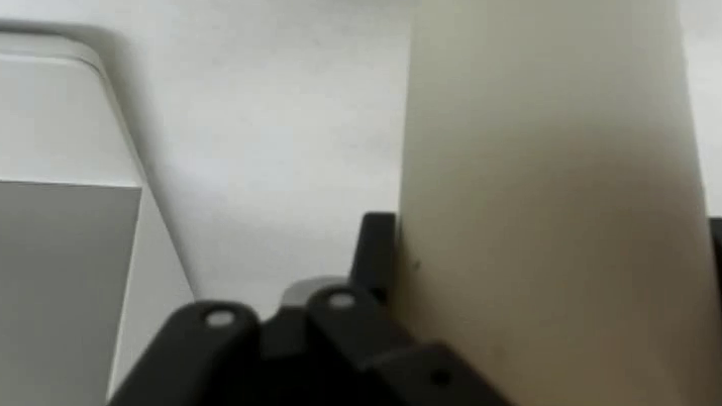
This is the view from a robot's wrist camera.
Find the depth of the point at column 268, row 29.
26.6cm
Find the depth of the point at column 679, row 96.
15.1cm
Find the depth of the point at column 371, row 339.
11.1cm
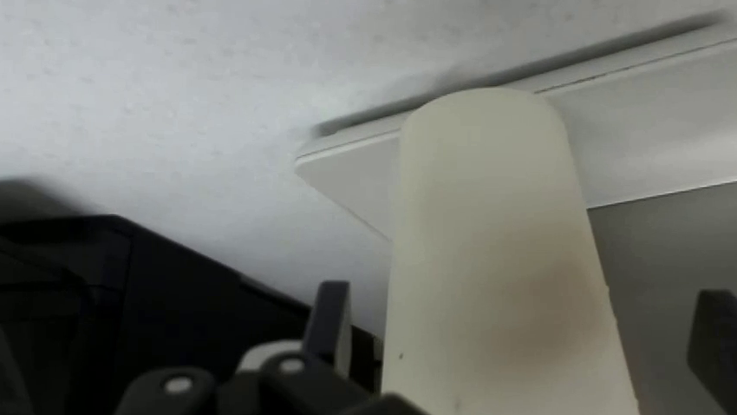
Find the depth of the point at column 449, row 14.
21.1cm
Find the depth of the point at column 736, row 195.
26.3cm
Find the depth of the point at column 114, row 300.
34.6cm
